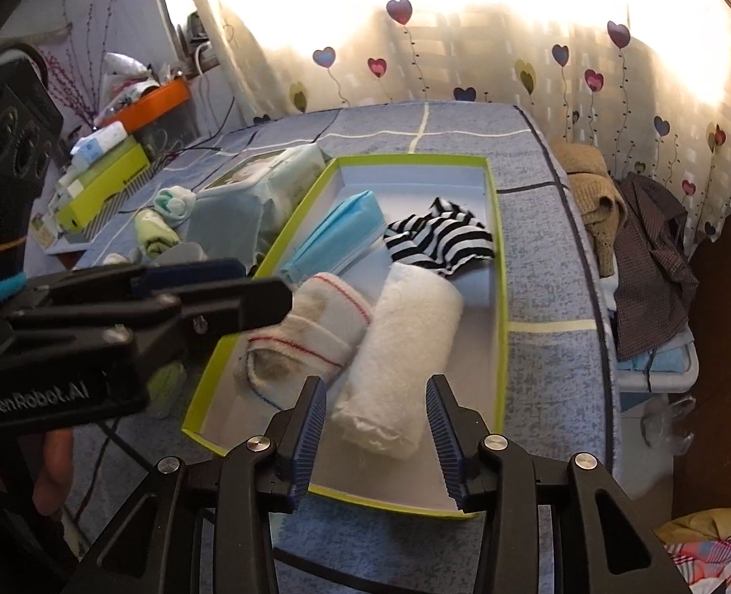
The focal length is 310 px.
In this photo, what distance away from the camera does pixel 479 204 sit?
257 mm

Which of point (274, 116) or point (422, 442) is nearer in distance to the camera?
point (422, 442)

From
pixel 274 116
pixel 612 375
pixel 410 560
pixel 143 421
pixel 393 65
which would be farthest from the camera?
pixel 274 116

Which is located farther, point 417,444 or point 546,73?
point 546,73

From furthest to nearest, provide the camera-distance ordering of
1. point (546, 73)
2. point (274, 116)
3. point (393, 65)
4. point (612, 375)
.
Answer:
point (274, 116) → point (393, 65) → point (546, 73) → point (612, 375)

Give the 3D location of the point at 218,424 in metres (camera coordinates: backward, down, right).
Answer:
(-0.157, 0.075, -0.088)

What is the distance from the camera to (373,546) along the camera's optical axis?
111 mm

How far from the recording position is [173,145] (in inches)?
27.38

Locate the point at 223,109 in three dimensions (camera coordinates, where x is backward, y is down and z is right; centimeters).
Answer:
(-70.0, -53.9, -40.9)

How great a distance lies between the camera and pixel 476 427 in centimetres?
8.2

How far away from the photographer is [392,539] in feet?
0.368

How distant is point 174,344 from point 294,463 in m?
0.047

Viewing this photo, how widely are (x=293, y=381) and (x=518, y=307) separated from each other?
0.141m

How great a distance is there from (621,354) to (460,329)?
47.2cm

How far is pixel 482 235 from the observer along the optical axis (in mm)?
183

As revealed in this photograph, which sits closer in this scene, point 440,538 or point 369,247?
point 440,538

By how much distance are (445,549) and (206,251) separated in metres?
0.252

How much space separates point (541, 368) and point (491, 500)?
11.2cm

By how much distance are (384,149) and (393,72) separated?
0.346 m

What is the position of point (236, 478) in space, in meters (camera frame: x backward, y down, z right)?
(-0.061, 0.043, -0.031)

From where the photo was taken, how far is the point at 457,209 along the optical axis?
21.0 cm

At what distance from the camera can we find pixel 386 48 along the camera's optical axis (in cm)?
49.5

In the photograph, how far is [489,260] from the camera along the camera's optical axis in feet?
0.660
